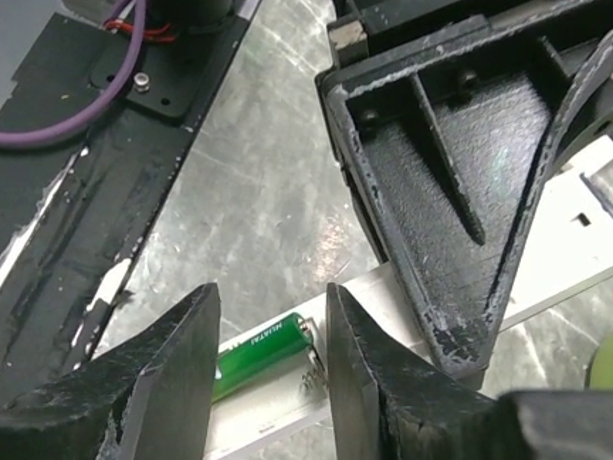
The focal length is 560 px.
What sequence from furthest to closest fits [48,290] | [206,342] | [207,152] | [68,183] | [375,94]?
1. [207,152]
2. [68,183]
3. [48,290]
4. [375,94]
5. [206,342]

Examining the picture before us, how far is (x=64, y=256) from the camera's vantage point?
0.335 metres

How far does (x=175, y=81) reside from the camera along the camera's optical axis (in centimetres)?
39.4

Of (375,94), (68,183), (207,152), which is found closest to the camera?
(375,94)

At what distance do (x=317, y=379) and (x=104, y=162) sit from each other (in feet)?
0.870

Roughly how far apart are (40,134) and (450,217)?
28.4 centimetres

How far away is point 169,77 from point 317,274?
0.175m

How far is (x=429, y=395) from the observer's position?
79mm

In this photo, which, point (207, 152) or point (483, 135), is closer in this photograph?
point (483, 135)

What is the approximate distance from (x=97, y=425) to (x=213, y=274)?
0.299 m

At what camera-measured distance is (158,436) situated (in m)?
0.086

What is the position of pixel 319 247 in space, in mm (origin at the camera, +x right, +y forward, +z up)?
(9, 386, -12)

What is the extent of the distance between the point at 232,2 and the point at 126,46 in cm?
8.6

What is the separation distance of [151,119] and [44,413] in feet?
1.133

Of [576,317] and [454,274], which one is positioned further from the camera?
[576,317]

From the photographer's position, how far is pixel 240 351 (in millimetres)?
154

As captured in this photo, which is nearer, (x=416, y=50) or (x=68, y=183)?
(x=416, y=50)

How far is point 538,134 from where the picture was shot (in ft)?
0.512

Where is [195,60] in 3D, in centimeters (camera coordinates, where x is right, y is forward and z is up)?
(-8.2, 40.6, 12.4)

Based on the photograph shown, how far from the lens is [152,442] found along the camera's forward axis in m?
0.083

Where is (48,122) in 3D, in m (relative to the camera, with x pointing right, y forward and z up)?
(-0.169, 0.360, 0.070)

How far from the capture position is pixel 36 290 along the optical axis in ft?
1.060

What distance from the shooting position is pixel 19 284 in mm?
321
